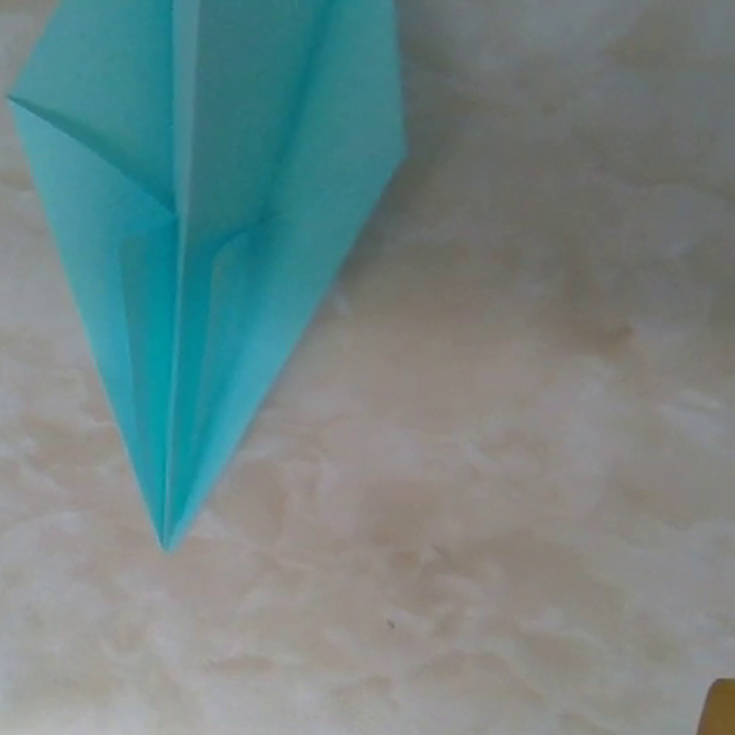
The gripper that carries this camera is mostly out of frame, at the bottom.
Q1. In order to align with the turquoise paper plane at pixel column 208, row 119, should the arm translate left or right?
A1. Left.

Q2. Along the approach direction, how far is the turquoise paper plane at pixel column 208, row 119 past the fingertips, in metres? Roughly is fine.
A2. 0.15 m.

